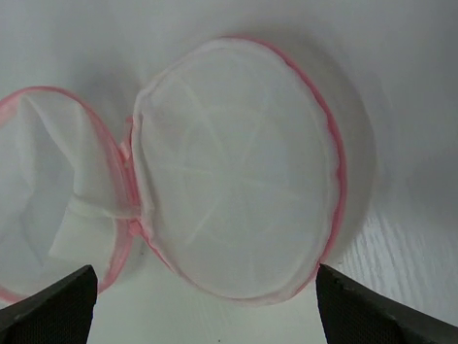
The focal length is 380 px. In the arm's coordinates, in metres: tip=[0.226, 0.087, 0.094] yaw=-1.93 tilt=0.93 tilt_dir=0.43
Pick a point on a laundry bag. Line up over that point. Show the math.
Laundry bag: at (225, 174)
Going straight down, the gripper lands at: (304, 229)
Error right in the picture ~ -0.062 m
Error up in the picture ~ 0.022 m
Picture right, in the arm's axes = (cos(yaw), sin(yaw)) = (cos(-1.93), sin(-1.93)) = (-0.352, -0.936)
Picture up, in the arm's axes = (-sin(yaw), cos(yaw)) = (0.936, -0.352)
Move = error right * picture right + error up * picture up = -0.062 * (-0.352, -0.936) + 0.022 * (0.936, -0.352) = (0.042, 0.050) m
Goal = tip + move = (0.226, 0.087) + (0.042, 0.050) = (0.268, 0.137) m
Distance to move = sqrt(0.042**2 + 0.050**2) = 0.065 m
Lined up before moving (within 0.02 m)? 0.065 >= 0.02, so no
